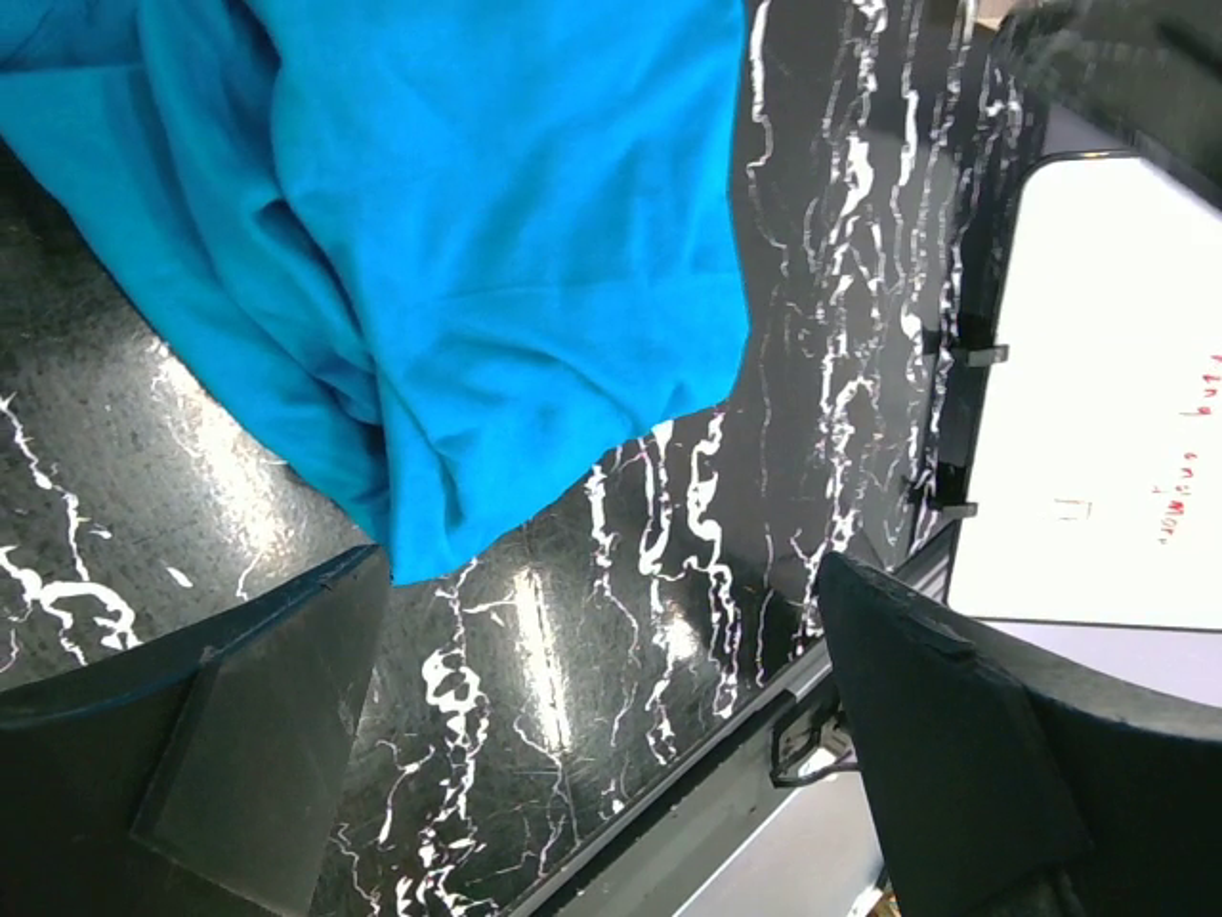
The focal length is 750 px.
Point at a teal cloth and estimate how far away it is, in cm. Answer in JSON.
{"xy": [426, 234], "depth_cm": 20.9}
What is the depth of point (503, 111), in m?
0.208
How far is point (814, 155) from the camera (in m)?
0.386
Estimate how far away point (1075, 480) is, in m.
0.617
